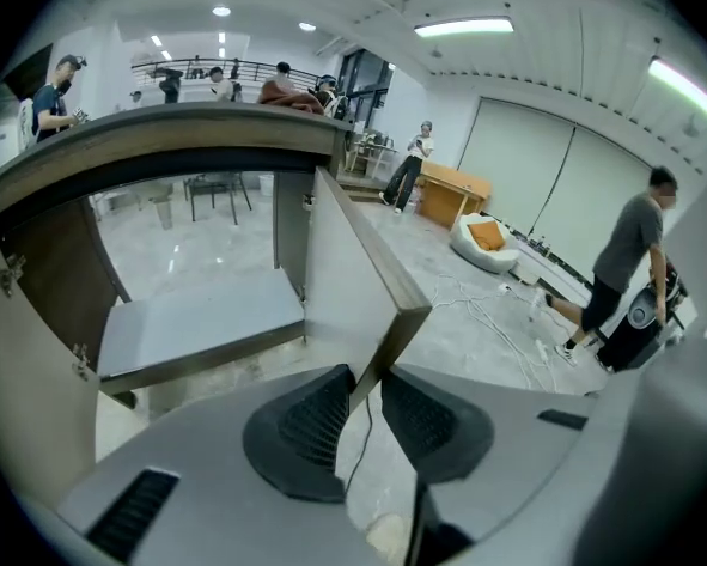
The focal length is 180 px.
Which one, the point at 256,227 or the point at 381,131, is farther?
the point at 381,131

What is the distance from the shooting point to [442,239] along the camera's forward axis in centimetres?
225.7

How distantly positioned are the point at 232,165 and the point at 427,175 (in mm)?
3257

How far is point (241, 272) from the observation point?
99.1 cm

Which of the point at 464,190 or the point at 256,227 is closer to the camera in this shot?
the point at 256,227

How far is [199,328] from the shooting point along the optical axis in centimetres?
45.5

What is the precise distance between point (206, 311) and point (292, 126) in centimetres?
58.6

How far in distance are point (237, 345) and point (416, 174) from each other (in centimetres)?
309.5

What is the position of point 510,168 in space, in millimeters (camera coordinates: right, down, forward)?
(2570, -1880, 2060)

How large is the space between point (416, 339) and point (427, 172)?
10.127ft

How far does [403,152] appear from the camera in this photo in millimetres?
3384

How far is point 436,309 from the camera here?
1112mm

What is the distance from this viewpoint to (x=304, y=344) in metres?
0.742

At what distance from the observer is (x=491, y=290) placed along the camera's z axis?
1.490 m

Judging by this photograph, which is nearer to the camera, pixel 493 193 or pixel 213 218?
pixel 213 218

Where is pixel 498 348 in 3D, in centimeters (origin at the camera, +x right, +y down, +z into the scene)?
(91.2, 43.0, 92.9)

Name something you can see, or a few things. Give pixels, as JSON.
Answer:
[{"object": "door", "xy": [334, 272]}]

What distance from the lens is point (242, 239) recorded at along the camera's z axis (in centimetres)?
125.5
